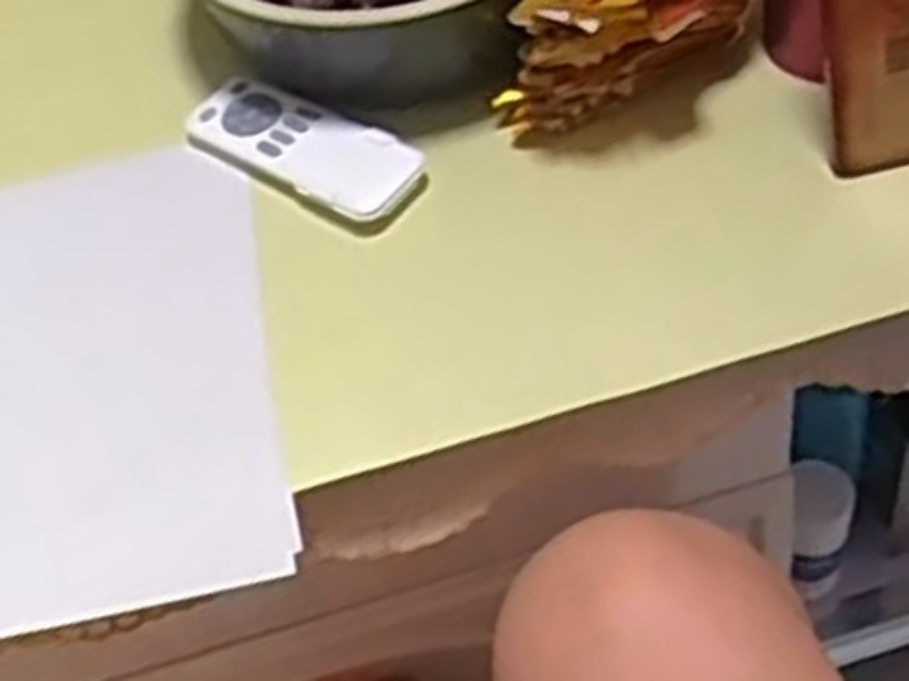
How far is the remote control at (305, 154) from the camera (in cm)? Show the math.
Edge pixels: (208, 97), (408, 201)
Physical size parallel to the image plane ≈ 10.8 cm
Size in pixels = √((408 − 208)² + (201 − 97)²) = 225 px
Focal length ≈ 1430 px
Distance = focal length × physical size ÷ size in pixels = 1430 × 10.8 ÷ 225 = 68.6 cm
